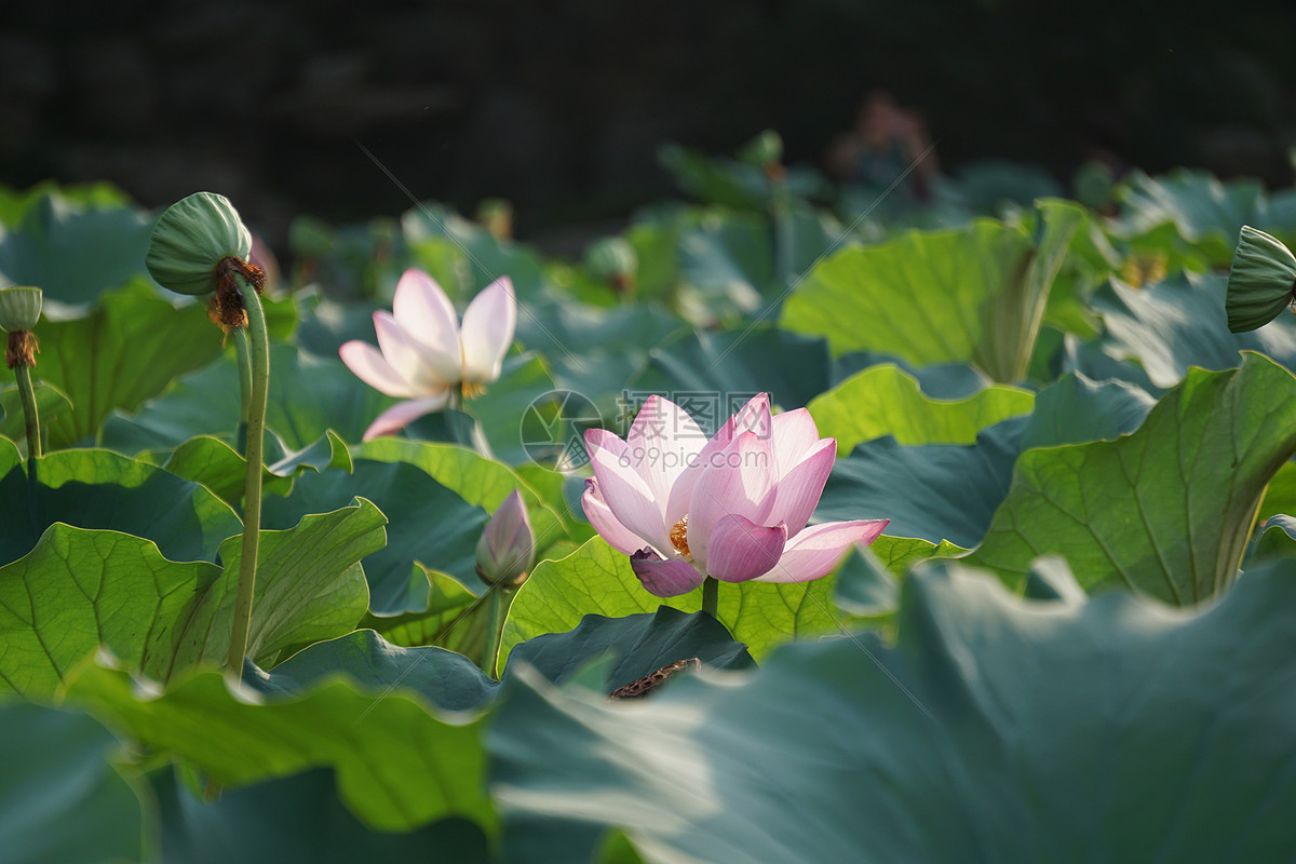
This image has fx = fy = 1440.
Query: Is the green lotus seed pod at (196, 242) at a shallower depth than point (825, 701)? Reply YES or NO.
Result: NO
Query: Give an estimate of the distance between the pale pink lotus flower at (718, 498) and the green lotus seed pod at (196, 242). In centimetres, please.
Result: 36.6
Query: Please tell me the depth of the pale pink lotus flower at (718, 498) as seen from the camera. In centimetres, please.
Result: 93.1
Query: Is point (1162, 633) further back in the scene than point (304, 558)? Reply YES or NO.
Result: NO
Query: Which of the green curved stem at (253, 480) or point (973, 597) is the shorter distance from the camera?
Result: point (973, 597)
